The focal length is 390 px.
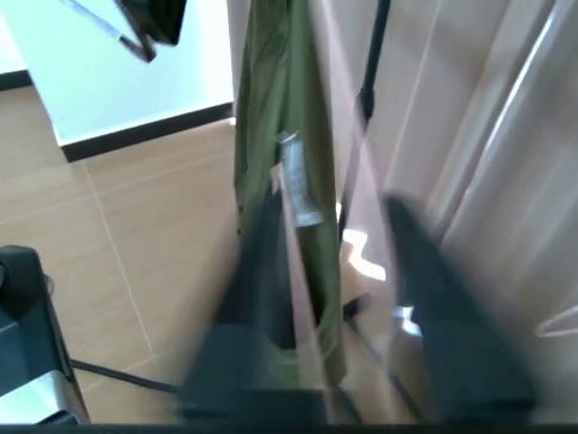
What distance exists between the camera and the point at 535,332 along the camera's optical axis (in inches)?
35.57

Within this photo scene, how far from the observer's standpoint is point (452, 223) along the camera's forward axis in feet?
3.095

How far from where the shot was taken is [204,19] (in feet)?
5.285

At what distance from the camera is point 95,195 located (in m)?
1.584

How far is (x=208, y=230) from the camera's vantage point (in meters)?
1.450

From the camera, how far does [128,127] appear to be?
177.6 cm

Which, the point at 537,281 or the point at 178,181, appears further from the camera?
the point at 178,181

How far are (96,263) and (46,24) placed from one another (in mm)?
860

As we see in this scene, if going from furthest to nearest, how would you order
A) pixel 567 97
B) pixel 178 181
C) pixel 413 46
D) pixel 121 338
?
pixel 178 181
pixel 121 338
pixel 413 46
pixel 567 97

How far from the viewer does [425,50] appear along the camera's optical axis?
2.503 ft

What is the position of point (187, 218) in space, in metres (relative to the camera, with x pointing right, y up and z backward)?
(-0.384, -0.007, -1.494)

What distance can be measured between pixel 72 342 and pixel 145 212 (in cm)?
52.4

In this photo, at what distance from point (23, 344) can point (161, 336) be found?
0.777 m

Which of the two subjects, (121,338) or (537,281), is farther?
(121,338)

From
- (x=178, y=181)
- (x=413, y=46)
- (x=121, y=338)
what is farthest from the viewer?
(x=178, y=181)

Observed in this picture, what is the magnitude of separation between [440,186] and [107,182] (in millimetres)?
1314

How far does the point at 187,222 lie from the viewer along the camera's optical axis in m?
1.481

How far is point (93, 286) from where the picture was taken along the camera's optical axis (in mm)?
1311

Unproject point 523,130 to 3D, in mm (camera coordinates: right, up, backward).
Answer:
(427, 157, -690)

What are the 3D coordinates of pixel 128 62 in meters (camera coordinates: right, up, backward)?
(-0.657, 0.634, -1.610)

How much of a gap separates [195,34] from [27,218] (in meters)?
0.997

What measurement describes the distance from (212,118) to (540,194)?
1.527m

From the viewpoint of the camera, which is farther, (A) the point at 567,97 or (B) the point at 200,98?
(B) the point at 200,98
